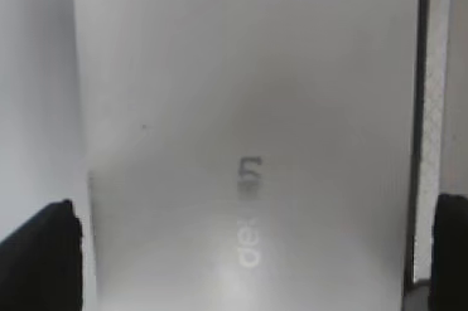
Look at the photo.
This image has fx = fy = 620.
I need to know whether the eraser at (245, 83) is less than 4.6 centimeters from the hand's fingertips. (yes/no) yes
